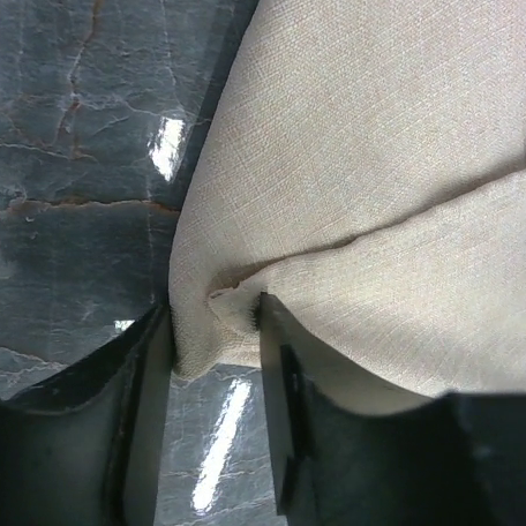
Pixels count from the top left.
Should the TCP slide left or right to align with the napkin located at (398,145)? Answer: For alignment with the napkin located at (398,145), the direction of travel is right.
